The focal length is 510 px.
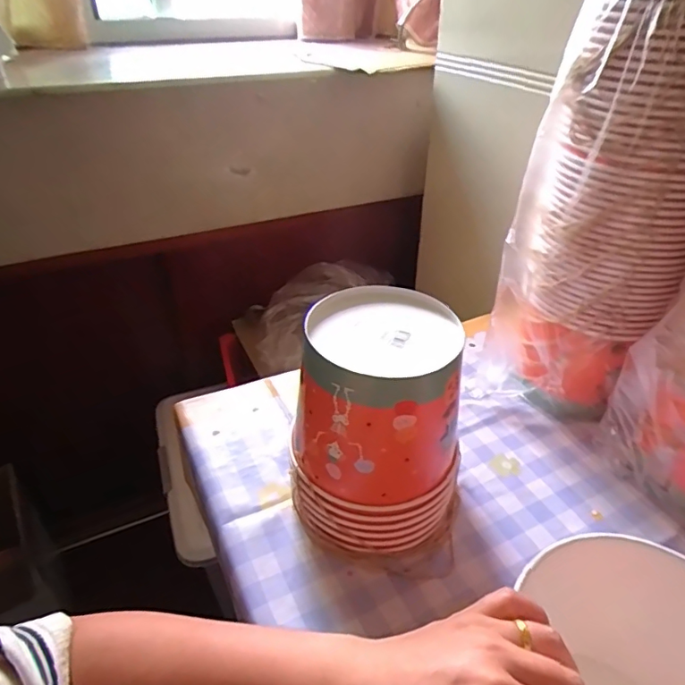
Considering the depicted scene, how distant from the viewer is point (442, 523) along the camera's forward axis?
49.7 centimetres

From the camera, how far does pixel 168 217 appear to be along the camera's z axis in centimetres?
118.7

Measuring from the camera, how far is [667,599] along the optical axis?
332mm

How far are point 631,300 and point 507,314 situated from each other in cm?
14.2

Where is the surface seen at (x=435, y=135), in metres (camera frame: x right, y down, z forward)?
(0.199, -0.445, 1.099)

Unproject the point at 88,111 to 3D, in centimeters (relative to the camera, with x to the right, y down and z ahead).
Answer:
(-39.3, -35.8, 79.3)

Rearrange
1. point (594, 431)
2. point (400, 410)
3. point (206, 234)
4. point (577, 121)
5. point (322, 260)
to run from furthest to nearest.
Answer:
1. point (322, 260)
2. point (206, 234)
3. point (594, 431)
4. point (577, 121)
5. point (400, 410)

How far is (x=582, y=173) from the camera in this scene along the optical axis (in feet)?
1.55

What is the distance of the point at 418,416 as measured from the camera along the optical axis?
399 mm

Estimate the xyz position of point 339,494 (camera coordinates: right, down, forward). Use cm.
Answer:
(-0.3, 13.1, 44.2)

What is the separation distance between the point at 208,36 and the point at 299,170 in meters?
0.45

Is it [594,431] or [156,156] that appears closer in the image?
[594,431]

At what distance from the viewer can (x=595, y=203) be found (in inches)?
19.01

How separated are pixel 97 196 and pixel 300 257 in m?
0.45

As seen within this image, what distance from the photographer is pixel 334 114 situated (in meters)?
1.05

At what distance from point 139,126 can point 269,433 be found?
0.63 metres

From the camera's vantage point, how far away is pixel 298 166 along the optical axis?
1098 millimetres

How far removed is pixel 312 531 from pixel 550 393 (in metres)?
0.33

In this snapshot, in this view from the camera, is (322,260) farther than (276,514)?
Yes

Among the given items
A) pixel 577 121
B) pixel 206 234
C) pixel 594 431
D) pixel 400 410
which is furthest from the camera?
pixel 206 234

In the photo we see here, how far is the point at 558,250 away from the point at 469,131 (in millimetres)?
644

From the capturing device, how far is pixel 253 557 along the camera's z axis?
1.534 feet

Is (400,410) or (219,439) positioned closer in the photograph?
(400,410)
